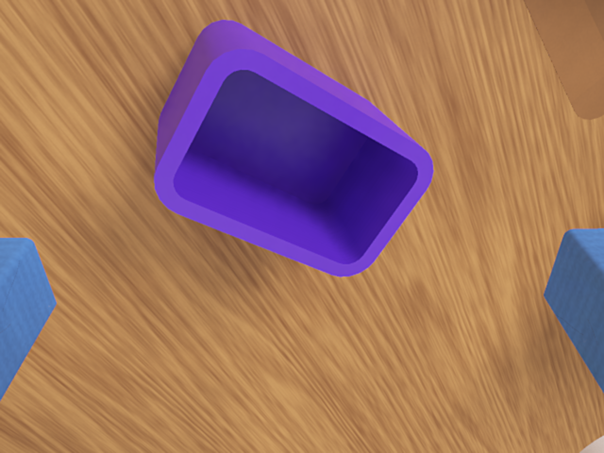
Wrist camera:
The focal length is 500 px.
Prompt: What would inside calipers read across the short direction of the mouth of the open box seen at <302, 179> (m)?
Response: 0.039

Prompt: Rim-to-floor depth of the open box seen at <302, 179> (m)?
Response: 0.042

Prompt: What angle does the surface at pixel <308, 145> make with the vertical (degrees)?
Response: 90

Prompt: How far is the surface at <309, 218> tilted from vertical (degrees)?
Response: 0

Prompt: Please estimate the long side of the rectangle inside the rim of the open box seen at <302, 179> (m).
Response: 0.064

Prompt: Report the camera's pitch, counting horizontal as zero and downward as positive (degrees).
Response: 57

